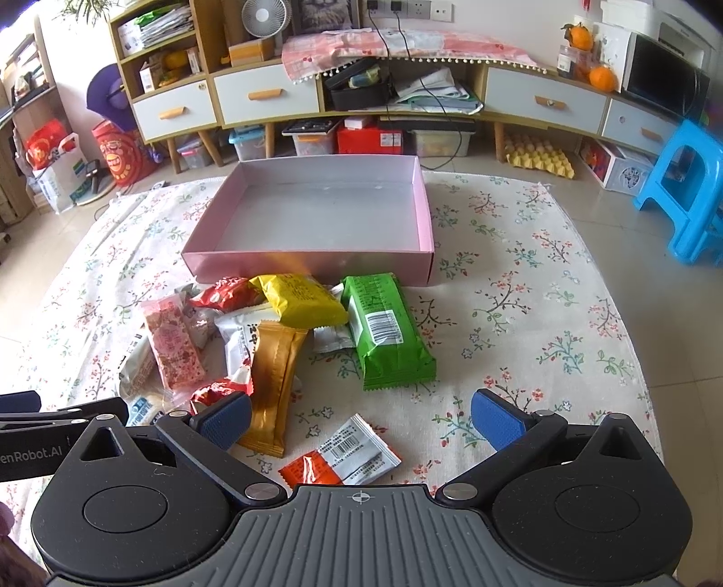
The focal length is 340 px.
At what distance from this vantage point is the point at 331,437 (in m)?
0.228

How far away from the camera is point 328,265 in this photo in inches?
12.06

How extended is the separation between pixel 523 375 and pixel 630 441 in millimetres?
206

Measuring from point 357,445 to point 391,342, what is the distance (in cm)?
7.7

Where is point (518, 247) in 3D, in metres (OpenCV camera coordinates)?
(0.179, -0.074, 0.355)

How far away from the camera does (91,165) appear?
3.869 ft

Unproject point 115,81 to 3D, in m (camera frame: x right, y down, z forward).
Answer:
(-0.992, -0.929, 0.834)

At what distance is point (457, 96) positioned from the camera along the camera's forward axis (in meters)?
0.886

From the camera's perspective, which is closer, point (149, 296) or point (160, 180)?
point (149, 296)

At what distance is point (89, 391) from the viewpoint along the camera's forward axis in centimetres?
25.8

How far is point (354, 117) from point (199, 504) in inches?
47.27

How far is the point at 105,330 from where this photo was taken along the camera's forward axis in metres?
0.303

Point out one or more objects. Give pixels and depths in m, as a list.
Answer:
- pink box [316,264]: 0.307 m

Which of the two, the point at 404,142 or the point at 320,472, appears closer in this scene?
the point at 320,472

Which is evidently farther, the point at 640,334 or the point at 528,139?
the point at 528,139

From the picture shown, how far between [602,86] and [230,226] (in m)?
1.228

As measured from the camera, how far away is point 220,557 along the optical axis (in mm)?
38

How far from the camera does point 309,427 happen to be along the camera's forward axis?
24.3 cm
